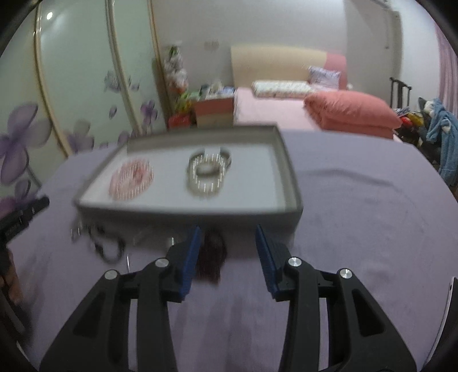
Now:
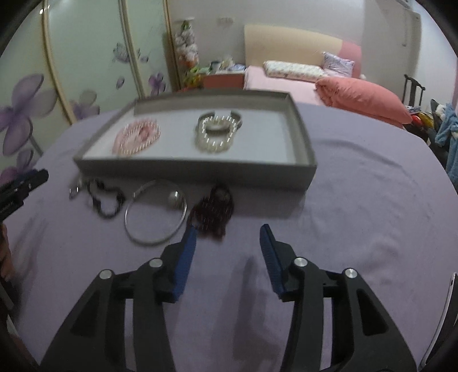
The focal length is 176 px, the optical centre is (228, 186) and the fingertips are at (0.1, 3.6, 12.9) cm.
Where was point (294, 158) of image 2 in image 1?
[283, 200]
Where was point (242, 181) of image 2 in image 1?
[234, 225]
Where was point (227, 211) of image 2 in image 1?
[221, 256]
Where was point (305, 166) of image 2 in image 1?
[292, 211]
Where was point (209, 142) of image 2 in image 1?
[200, 186]
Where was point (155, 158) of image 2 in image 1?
[150, 206]
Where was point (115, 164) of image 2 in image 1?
[113, 211]
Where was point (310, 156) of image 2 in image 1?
[297, 197]
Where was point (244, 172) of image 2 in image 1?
[235, 218]
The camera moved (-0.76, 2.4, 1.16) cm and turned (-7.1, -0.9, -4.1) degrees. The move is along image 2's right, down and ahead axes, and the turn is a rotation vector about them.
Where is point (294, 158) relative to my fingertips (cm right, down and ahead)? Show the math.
Same point in image 1: (283, 200)
Lens distortion: too large to triangulate
Estimated depth ≈ 20.0 cm
Right of the camera ≈ 8.0 cm
Down from the camera ≈ -3.4 cm
From the fingertips = (right, down, depth) - fingertips = (8.0, -3.4, 20.0) - (0.1, 3.6, 12.9) = (7.9, -7.0, 7.1) cm
If I closed now, would that point be between the fingertips? no
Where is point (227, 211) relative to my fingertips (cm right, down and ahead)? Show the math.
Same point in image 1: (221, 256)
Lens distortion: too large to triangulate
Estimated depth ≈ 15.4 cm
Right of the camera = (x - centre x) · depth / focal length = (227 - 228) · 15.4 / 176 = -0.1 cm
Down from the camera = (y - centre y) · depth / focal length = (211 - 186) · 15.4 / 176 = 2.2 cm
From the fingertips = (right, down, depth) - fingertips = (-0.1, 2.2, 15.4) - (0.1, 3.6, 12.9) = (-0.2, -1.4, 2.5) cm
If I closed now, would that point be between the fingertips? no
